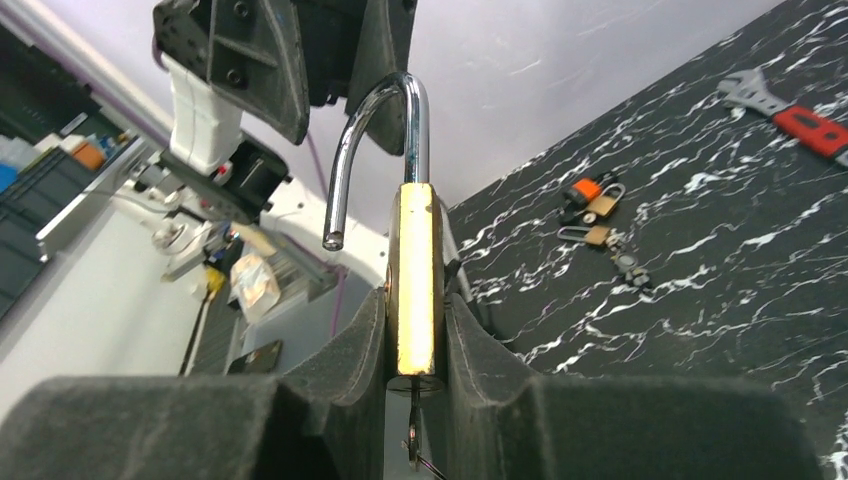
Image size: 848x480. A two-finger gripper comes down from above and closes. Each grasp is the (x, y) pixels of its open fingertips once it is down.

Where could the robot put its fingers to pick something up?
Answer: [[614, 280], [644, 260]]

